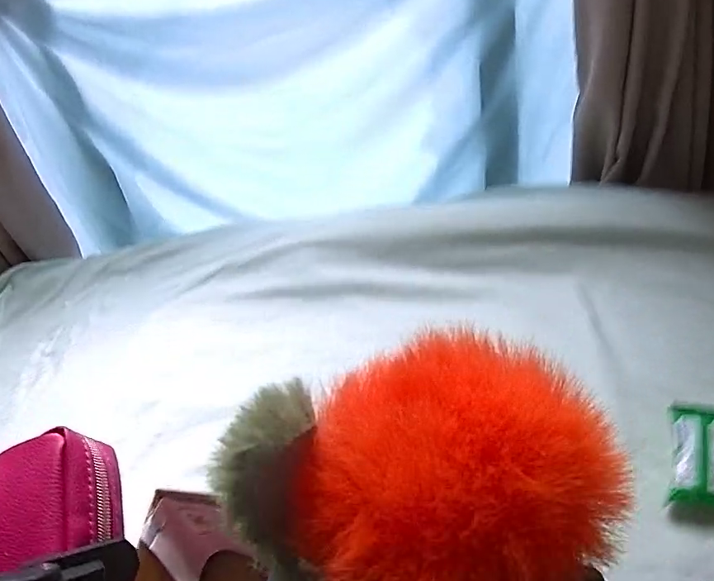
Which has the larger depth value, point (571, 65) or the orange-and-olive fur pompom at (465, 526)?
Point (571, 65).
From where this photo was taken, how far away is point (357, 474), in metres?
Around 0.073 metres.
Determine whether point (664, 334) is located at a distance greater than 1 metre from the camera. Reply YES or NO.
NO.
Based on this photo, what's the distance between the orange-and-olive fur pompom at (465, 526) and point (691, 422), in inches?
Around 18.1 inches.
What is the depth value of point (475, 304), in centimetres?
Around 61.9 centimetres.
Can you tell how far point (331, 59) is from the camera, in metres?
Around 0.889 metres.
